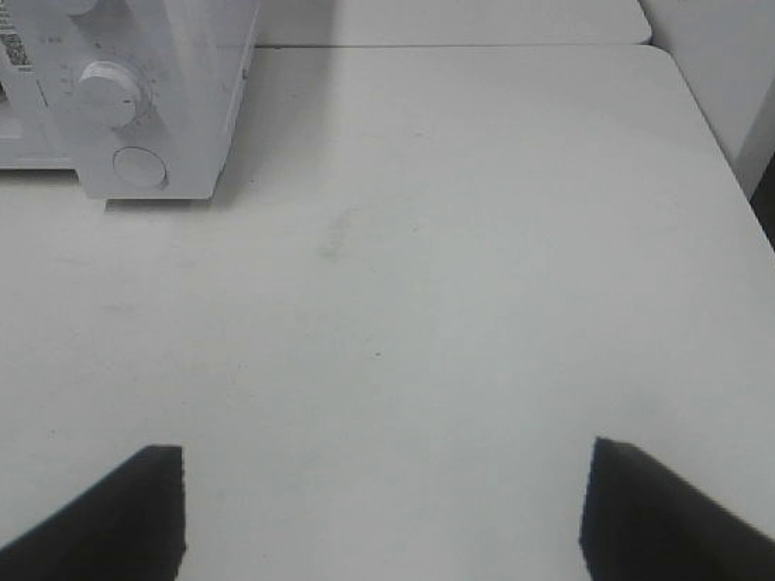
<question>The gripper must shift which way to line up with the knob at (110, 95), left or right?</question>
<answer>left</answer>
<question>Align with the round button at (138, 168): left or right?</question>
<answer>left</answer>
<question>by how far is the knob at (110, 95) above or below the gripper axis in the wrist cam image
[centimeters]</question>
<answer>4.1 centimeters up</answer>
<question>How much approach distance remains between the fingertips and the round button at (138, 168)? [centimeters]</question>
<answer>around 39.9 centimeters</answer>
